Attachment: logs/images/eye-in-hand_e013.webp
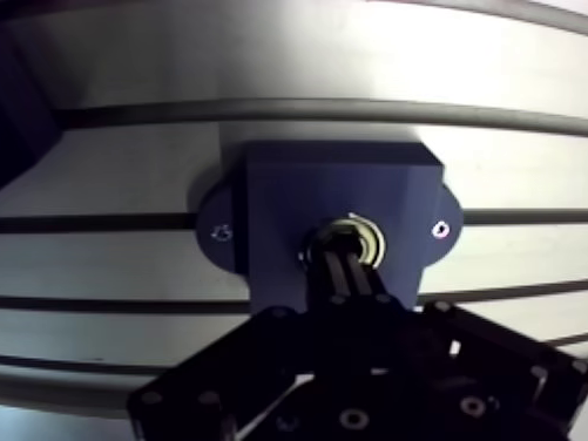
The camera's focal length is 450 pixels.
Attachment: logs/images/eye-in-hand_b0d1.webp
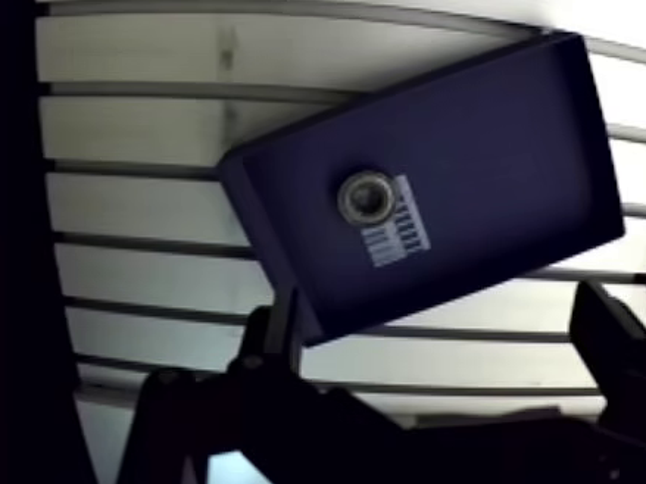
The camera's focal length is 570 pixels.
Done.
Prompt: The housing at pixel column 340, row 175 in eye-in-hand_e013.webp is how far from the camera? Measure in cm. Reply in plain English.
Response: About 16.3 centimetres.

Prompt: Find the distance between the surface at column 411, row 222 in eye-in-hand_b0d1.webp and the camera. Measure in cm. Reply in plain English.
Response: Close to 33.1 centimetres.

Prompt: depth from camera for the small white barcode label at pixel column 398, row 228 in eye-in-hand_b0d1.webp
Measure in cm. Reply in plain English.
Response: That's 33.3 centimetres.

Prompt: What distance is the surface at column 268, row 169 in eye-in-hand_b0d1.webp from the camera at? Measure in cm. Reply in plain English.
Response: Estimated at 32.1 centimetres.

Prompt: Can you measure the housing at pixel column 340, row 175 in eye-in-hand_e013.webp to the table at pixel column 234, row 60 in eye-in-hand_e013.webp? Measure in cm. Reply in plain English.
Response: Roughly 5.9 centimetres in a straight line.

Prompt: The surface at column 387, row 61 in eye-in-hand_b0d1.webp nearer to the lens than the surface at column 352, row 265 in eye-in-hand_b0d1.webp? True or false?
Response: true

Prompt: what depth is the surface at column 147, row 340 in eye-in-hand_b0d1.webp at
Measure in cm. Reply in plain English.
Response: It's about 38.2 centimetres away.

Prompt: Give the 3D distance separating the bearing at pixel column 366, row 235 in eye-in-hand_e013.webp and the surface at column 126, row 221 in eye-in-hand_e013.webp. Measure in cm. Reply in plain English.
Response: My estimate is 10.8 centimetres.

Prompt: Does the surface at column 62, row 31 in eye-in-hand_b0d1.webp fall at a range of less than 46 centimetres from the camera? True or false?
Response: true

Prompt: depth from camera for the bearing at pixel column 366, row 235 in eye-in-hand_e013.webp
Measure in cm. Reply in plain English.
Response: Depth: 17.3 centimetres.

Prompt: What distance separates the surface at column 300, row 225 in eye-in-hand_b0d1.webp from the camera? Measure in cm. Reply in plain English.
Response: It's about 33.4 centimetres away.

